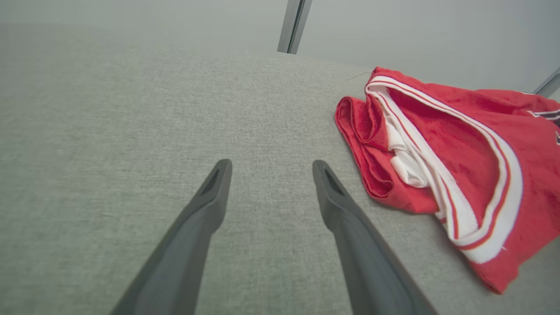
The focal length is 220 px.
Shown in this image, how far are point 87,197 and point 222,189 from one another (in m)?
0.09

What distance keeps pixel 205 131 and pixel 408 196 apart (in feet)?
0.51

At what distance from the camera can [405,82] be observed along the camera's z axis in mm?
210

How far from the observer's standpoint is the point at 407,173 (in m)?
0.17

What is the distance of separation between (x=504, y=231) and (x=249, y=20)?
62.3 cm

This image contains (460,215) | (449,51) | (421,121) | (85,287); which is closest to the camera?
(85,287)

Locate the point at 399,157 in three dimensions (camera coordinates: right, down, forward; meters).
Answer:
(0.097, 0.004, 0.173)

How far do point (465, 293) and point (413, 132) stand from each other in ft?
0.39

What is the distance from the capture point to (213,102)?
190mm

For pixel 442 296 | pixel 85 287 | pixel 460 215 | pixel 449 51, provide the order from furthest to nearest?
pixel 449 51 > pixel 460 215 > pixel 442 296 > pixel 85 287

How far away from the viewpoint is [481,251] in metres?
0.13

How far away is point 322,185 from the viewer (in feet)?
0.29

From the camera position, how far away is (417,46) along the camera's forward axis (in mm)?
662

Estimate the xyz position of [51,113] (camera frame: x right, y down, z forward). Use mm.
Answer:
(-164, -28, 147)

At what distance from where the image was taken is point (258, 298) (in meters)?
0.10

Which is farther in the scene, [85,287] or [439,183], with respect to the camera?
[439,183]

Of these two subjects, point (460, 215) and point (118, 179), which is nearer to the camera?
point (118, 179)

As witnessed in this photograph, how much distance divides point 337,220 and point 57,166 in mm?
158

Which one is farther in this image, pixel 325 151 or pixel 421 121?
pixel 421 121

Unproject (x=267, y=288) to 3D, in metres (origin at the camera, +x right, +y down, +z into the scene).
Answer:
(-0.006, 0.067, 0.104)

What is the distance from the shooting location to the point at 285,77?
25.4 cm

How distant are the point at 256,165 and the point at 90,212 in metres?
0.10

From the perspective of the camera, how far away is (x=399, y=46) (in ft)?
2.16
